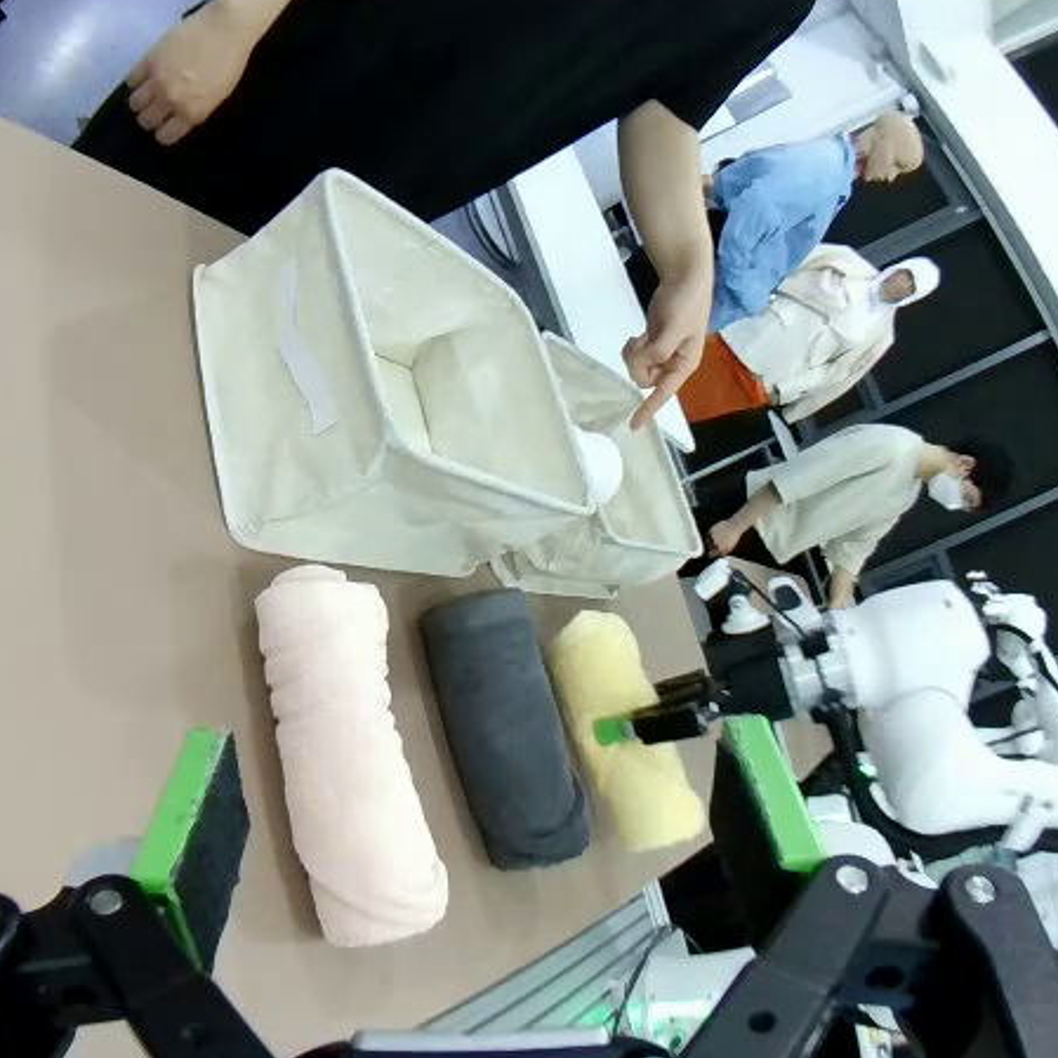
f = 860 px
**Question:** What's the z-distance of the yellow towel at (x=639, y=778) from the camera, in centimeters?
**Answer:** The depth is 70.1 cm.

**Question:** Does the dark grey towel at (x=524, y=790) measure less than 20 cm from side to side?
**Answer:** yes

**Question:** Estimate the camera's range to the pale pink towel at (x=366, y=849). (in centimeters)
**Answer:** Roughly 41.4 cm.

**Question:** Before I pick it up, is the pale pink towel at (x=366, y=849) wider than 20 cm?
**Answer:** no

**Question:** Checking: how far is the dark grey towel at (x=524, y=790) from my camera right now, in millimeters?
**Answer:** Estimated at 566 mm.

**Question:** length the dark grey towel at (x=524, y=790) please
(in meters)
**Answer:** Looks like 0.196 m.

